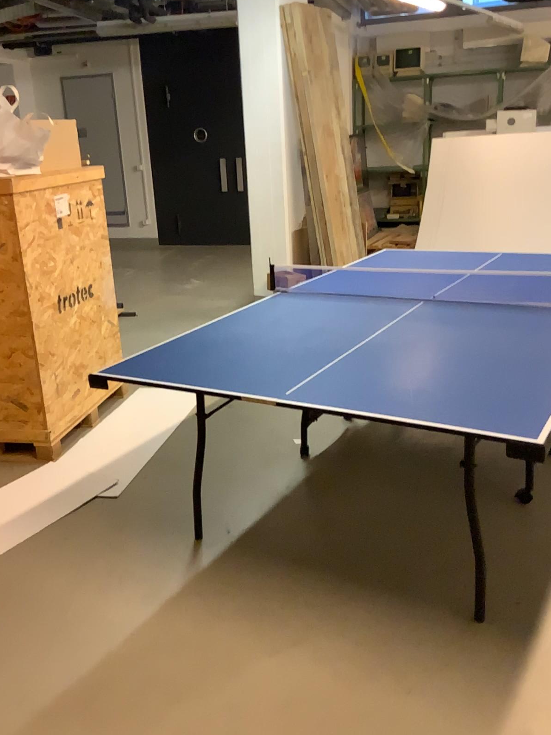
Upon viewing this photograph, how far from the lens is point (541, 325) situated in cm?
278

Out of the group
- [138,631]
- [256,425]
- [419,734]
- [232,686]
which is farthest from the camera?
[256,425]

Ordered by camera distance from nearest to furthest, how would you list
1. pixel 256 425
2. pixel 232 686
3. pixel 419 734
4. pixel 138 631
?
pixel 419 734 < pixel 232 686 < pixel 138 631 < pixel 256 425

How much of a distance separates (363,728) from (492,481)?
4.91 ft

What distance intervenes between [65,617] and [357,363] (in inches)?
50.8

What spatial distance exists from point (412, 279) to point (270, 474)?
3.74 ft

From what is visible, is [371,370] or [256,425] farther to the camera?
[256,425]

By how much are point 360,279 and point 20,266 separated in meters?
1.62

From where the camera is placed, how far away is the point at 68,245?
3.80 metres

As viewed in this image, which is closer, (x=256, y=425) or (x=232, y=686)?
(x=232, y=686)

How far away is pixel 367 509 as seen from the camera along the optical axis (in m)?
3.07

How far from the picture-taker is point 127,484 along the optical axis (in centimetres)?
341

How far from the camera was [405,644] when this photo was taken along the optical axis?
228 cm

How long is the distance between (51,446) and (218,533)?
125 cm

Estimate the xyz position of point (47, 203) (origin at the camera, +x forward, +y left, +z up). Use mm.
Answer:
(3571, 1116, 803)

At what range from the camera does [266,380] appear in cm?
233

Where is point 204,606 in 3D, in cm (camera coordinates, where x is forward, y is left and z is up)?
(251, 24, -80)

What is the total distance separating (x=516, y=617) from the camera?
7.79 feet

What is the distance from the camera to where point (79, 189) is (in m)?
3.82

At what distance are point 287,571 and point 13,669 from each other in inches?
37.5

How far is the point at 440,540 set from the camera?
2.81 m

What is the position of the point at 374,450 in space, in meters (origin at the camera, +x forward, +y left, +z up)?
(3.61, -0.48, -0.40)

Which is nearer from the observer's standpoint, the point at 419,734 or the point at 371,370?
the point at 419,734
